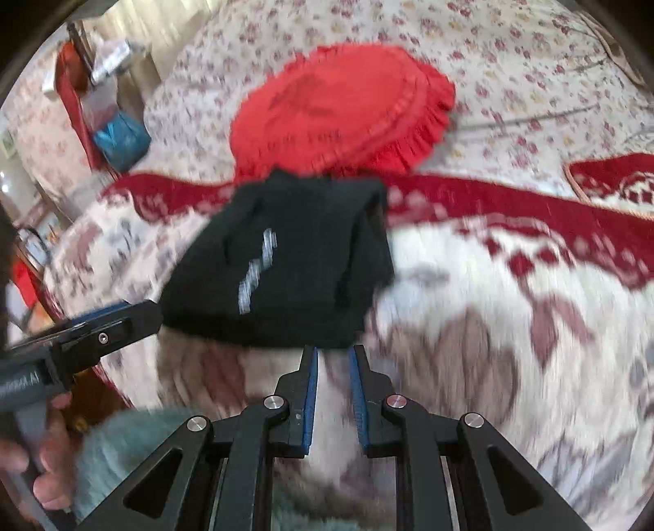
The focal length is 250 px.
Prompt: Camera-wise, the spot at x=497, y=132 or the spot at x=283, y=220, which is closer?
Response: The spot at x=283, y=220.

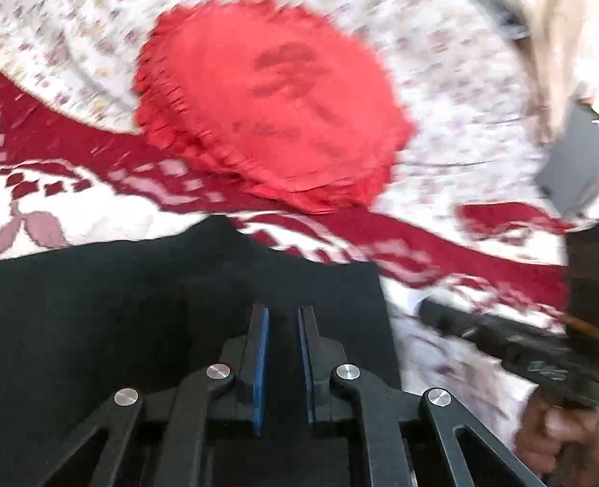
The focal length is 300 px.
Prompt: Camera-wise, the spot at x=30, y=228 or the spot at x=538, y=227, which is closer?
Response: The spot at x=30, y=228.

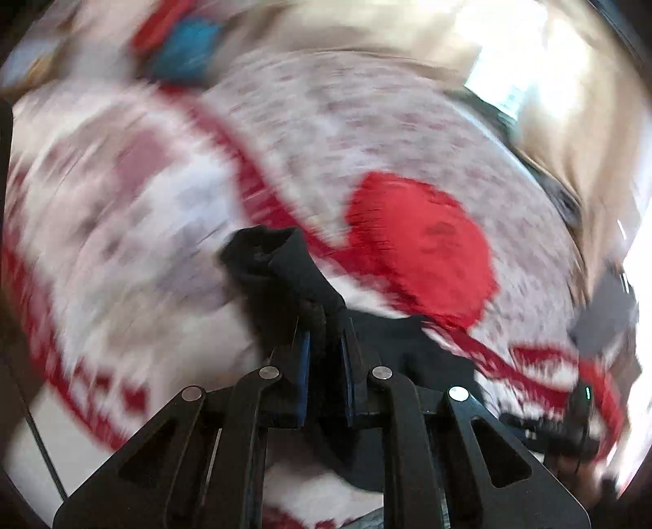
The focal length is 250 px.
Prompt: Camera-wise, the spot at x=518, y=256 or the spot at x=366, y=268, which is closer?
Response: The spot at x=366, y=268.

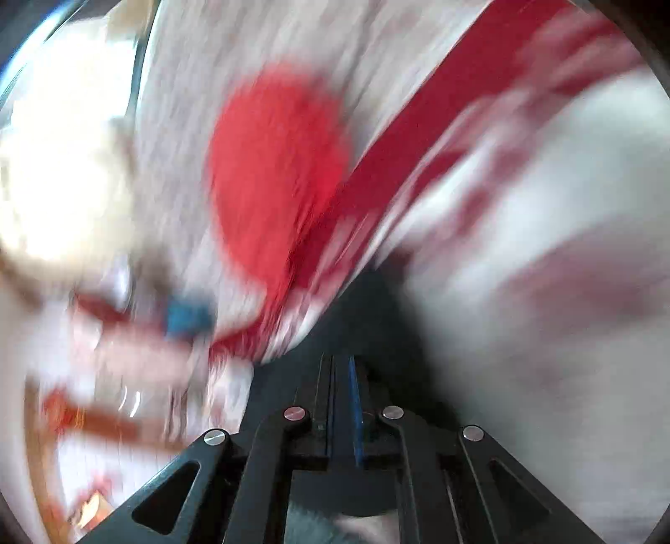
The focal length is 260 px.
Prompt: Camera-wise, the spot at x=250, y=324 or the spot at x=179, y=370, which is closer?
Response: The spot at x=250, y=324.

